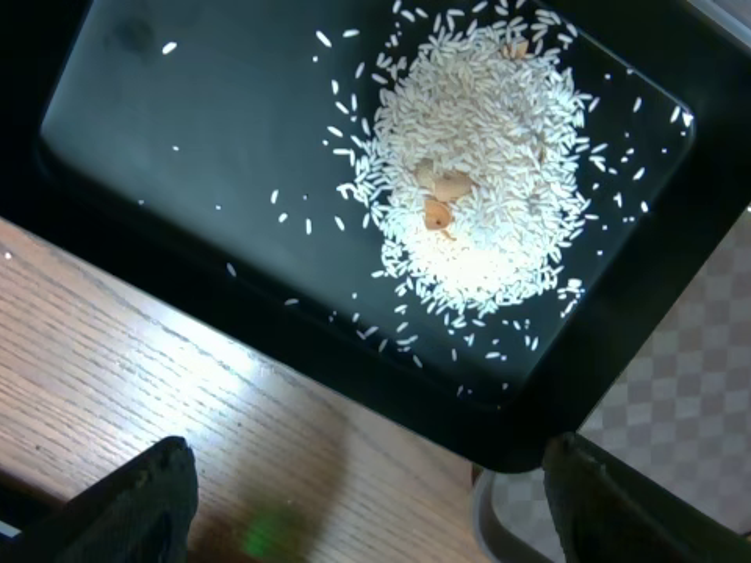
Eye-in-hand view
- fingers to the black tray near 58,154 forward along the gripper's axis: 15 cm
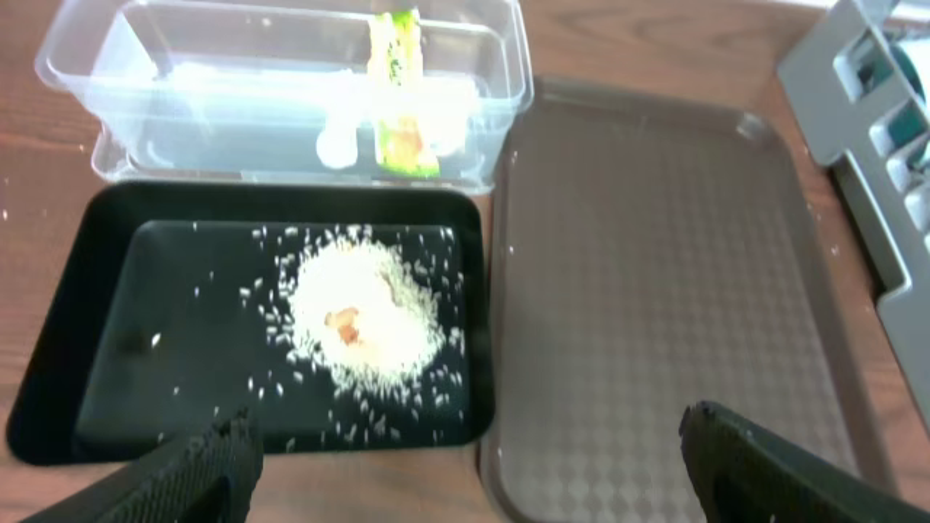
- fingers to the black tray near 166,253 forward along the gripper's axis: 24 cm
